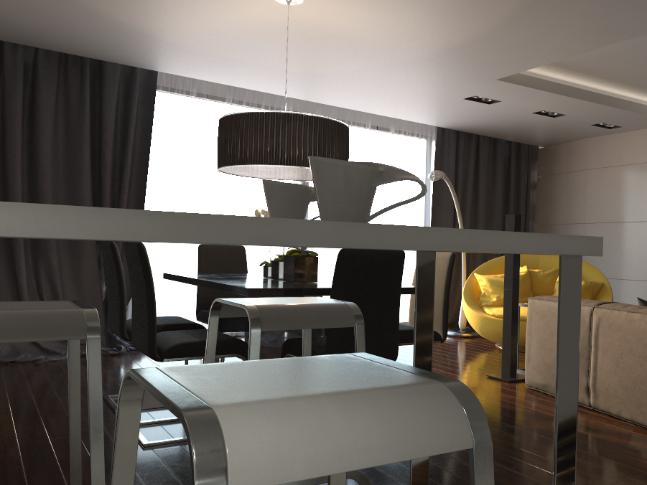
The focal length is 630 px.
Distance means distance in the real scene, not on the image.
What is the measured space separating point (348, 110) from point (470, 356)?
133 inches

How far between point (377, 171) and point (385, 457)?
611 mm

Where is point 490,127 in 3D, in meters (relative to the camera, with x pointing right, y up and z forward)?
(2.03, 1.40, 7.53)

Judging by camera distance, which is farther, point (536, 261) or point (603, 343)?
point (536, 261)

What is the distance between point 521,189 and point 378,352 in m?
6.28

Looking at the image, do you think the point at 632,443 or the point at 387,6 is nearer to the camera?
the point at 632,443

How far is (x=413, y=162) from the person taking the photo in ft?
26.6

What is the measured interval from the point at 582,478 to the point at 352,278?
52.5 inches

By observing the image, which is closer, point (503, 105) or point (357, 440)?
point (357, 440)

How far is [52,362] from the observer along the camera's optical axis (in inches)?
204

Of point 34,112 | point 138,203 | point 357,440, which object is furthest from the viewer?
point 138,203

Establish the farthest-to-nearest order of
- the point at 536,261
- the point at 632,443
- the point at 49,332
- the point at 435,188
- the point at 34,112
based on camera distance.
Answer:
the point at 435,188
the point at 536,261
the point at 34,112
the point at 632,443
the point at 49,332

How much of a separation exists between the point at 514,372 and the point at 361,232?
4105 millimetres

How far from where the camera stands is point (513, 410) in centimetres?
377

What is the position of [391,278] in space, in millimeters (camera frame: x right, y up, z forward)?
(331, -176, 3045)

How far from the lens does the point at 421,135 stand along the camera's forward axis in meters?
8.21

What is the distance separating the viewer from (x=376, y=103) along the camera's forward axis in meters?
6.62

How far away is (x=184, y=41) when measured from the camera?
16.2ft

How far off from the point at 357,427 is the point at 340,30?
4.18 meters

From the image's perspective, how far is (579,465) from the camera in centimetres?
278

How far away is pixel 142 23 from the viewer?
4.59m

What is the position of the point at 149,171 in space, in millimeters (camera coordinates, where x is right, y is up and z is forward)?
(-1656, 683, 6248)

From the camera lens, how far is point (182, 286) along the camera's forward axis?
21.1 ft
